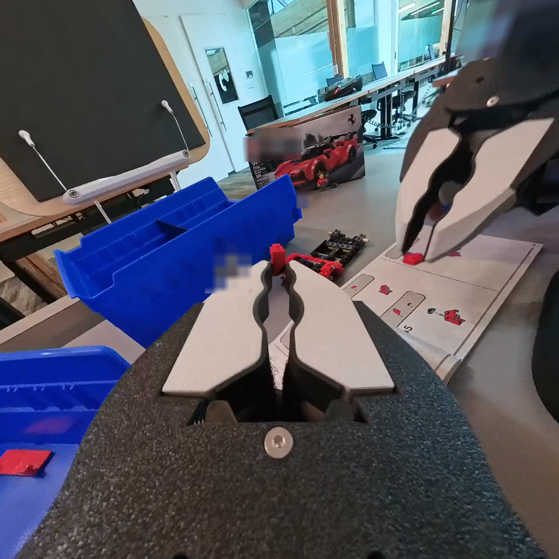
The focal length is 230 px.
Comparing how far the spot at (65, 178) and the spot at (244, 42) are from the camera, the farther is the spot at (244, 42).
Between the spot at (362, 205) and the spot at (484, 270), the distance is 0.25 m.
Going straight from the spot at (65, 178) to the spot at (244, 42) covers 5.94 m.
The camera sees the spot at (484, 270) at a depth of 0.23 m.
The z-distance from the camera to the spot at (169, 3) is 3.50 m.
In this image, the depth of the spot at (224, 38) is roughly 4.16 m.
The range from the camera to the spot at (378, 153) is 3.14 m.
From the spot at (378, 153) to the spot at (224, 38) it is 3.61 m.
